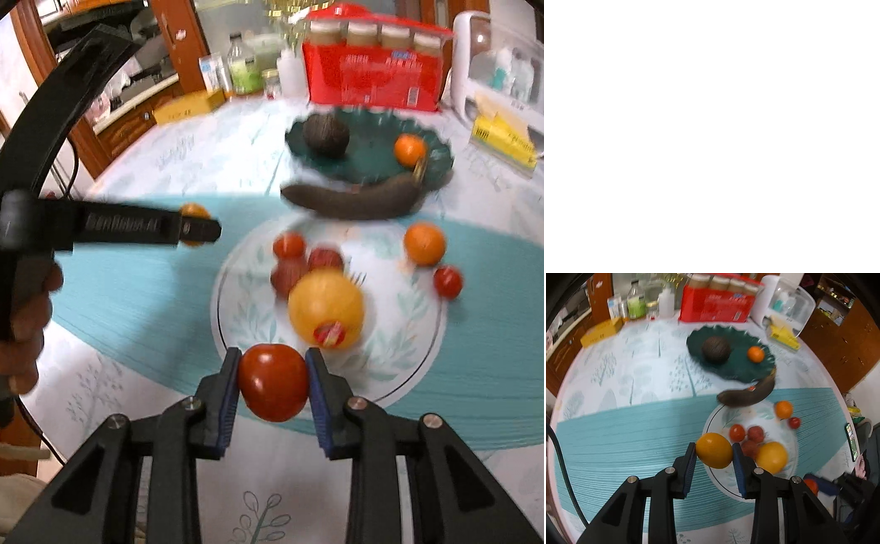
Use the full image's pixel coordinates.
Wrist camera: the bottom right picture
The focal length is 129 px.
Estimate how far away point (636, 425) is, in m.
0.193
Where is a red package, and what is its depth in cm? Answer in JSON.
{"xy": [716, 308], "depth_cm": 33.4}
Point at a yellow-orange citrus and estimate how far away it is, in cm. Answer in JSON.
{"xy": [714, 451], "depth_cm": 9.9}
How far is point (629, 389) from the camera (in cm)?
22.1
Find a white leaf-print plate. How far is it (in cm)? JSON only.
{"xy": [713, 417], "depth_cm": 22.5}
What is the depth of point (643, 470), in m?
0.165
